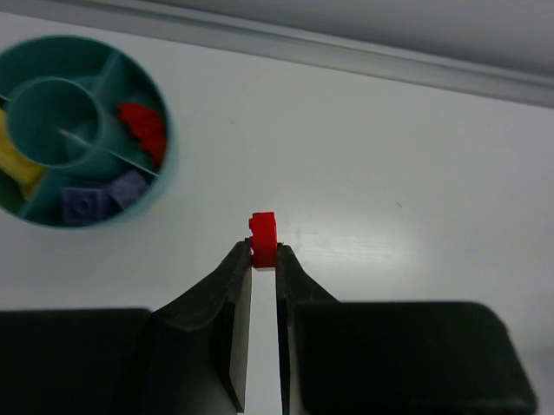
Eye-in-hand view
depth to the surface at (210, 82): 371 millimetres
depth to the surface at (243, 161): 374 millimetres
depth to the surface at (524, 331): 429 millimetres
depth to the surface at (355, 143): 399 millimetres
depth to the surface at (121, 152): 288 millimetres
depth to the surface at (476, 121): 430 millimetres
